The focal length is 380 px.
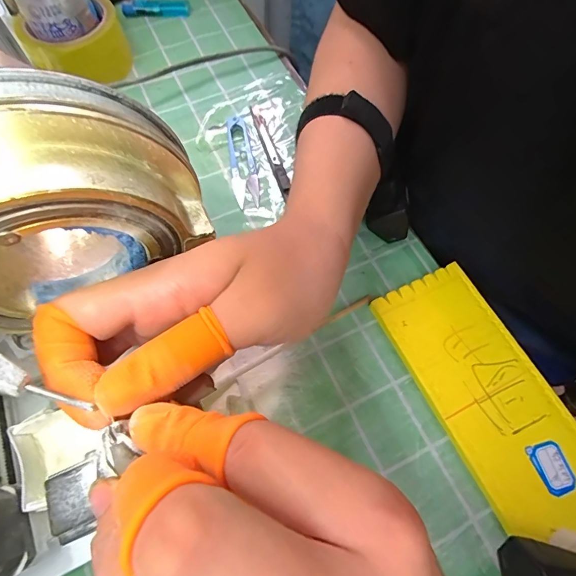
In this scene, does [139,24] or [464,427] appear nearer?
[464,427]

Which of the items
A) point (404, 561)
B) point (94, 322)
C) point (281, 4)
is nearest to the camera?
point (404, 561)

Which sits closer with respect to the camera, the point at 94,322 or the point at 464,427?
the point at 94,322

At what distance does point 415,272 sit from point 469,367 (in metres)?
0.09

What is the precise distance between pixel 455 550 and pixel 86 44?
51.1 centimetres

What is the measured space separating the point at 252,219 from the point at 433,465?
0.783ft

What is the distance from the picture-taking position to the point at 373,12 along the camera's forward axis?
274 mm

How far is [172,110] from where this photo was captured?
38.5 cm

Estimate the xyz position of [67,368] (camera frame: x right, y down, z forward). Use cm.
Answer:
(-7.8, 2.9, 13.4)

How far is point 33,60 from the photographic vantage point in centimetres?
36.5

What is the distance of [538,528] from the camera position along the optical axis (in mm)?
235

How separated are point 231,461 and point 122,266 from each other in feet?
0.36

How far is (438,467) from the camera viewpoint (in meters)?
0.26

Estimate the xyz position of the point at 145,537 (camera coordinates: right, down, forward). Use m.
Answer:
(-0.028, 0.048, 0.074)

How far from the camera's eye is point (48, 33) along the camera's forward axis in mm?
358

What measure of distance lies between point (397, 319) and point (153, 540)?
0.795 feet

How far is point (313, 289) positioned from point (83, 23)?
0.39 meters

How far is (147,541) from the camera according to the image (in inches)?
2.89

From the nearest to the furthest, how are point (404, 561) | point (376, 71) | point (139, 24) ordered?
1. point (404, 561)
2. point (376, 71)
3. point (139, 24)

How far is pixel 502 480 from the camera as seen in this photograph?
0.25 m

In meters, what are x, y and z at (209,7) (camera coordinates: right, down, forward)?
(-0.095, -0.341, 0.450)

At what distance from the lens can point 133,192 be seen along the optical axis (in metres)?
0.13

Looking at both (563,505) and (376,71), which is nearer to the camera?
(563,505)
